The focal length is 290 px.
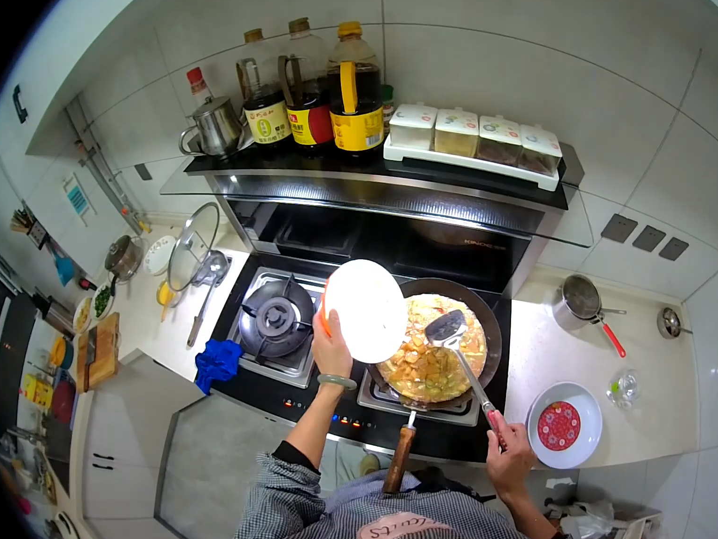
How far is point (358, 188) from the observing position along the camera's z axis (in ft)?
1.939

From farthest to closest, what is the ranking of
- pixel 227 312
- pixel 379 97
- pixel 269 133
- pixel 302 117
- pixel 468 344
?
pixel 227 312 > pixel 468 344 > pixel 269 133 > pixel 302 117 > pixel 379 97

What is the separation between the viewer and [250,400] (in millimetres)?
723

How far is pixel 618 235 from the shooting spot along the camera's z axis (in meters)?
0.526

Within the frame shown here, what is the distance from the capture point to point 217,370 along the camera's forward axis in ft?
2.442

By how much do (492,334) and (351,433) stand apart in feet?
1.401

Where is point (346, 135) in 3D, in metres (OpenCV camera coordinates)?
(-0.027, -0.225, 0.450)

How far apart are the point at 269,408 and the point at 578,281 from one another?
0.941 metres

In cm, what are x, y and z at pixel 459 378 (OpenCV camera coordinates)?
(22.6, 24.9, 59.9)

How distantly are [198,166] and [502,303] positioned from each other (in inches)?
36.59

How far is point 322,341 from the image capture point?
1.532 feet

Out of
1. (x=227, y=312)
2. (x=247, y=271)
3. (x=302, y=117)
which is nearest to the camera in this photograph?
(x=302, y=117)

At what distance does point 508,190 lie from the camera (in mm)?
442

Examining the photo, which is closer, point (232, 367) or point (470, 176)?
point (470, 176)

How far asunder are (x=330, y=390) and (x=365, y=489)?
13.03 inches

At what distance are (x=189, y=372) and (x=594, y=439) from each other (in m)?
1.178

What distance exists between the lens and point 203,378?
74.0cm

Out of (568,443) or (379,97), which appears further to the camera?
(568,443)

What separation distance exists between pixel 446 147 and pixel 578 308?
638mm

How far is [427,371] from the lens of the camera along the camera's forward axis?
24.26 inches

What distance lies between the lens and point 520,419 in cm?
58.9

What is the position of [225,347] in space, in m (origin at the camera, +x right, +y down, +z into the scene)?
(-0.406, 0.225, 0.779)

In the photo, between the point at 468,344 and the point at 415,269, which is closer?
the point at 468,344
